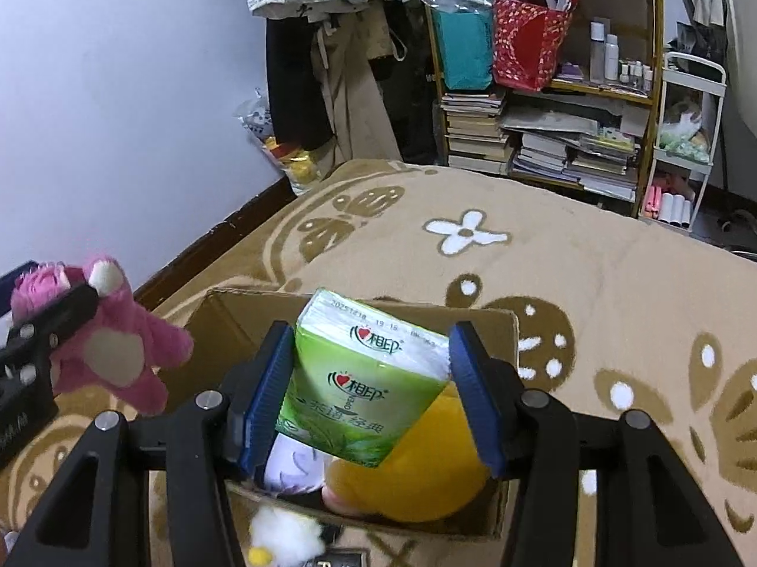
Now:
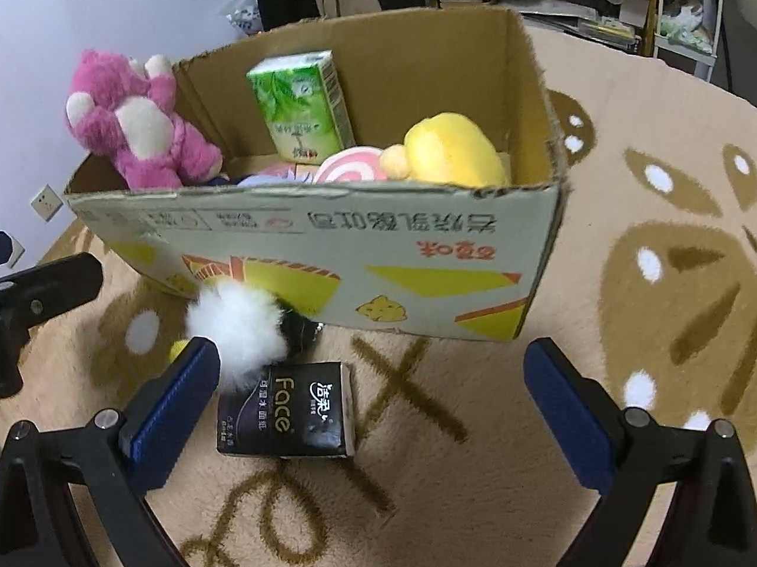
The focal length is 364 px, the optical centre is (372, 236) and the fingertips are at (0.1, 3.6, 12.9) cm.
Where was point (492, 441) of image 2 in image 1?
out of view
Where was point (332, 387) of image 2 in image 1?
out of view
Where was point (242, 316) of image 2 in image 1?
[295, 534]
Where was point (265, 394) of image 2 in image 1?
out of view
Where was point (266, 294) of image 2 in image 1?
[311, 518]
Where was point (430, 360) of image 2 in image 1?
[421, 549]
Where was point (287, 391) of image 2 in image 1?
out of view
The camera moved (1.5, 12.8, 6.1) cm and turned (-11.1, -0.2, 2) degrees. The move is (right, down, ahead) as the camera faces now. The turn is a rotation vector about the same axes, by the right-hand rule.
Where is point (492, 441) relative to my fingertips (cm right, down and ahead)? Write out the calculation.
Same point in image 1: out of view, so can't triangulate
Depth by eye: about 14.1 cm
Right of the camera: about 5.5 cm
Down from the camera: about 9.4 cm
Offset = (right, down, depth) - fingertips = (5.5, 9.4, 14.1) - (0.1, 3.6, 12.9) = (5.4, 5.8, 1.2) cm
Is that point where the fingertips would close? no
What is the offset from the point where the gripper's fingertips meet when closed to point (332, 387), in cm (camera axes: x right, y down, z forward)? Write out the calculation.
Same point in image 1: out of view, so can't triangulate
Depth by eye: about 15.5 cm
Right of the camera: about -1.8 cm
Down from the camera: about 6.9 cm
Offset = (right, down, depth) - fingertips = (-1.8, 6.9, 15.5) - (0.1, 3.6, 12.9) = (-1.9, 3.3, 2.6) cm
Is that point where the fingertips would close? no
